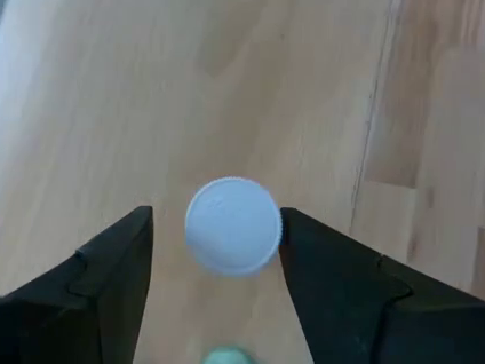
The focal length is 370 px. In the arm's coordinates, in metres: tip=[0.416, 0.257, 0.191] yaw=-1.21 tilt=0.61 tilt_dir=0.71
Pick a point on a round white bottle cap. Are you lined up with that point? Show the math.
Round white bottle cap: at (233, 224)
Where the gripper would land if lowered vertically: (223, 225)
Error right in the image ≈ 0.004 m
Error up in the image ≈ 0.000 m
Image right, in the arm's axes = (cos(yaw), sin(yaw)) = (cos(-1.21), sin(-1.21)) = (0.353, -0.936)
Image up, in the arm's axes = (-sin(yaw), cos(yaw)) = (0.936, 0.353)
Move = error right × image right + error up × image up = 0.004 × (0.353, -0.936) + 0.000 × (0.936, 0.353) = (0.001, -0.004) m
Goal = tip + move = (0.416, 0.257) + (0.001, -0.004) = (0.417, 0.253) m
Distance to move = √(0.001² + (-0.004)²) = 0.004 m
Lined up (within 0.02 m)? 0.004 < 0.02, so yes
